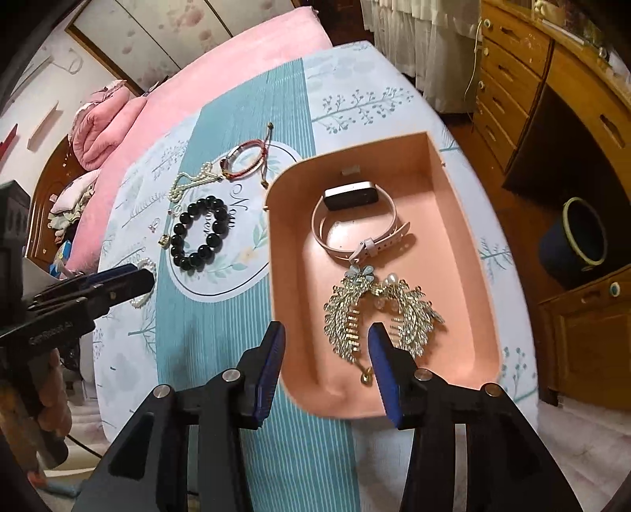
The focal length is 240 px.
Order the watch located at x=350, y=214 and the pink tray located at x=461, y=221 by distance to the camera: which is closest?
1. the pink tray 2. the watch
1
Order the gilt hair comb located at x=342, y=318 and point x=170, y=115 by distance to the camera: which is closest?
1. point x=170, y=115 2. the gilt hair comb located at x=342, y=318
2
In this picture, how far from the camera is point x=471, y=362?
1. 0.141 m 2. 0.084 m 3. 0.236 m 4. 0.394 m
1
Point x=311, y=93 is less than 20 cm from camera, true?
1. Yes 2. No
2
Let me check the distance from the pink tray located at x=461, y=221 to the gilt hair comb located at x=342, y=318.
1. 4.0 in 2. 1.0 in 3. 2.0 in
1
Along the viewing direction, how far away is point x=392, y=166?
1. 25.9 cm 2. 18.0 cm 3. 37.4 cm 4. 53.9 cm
2
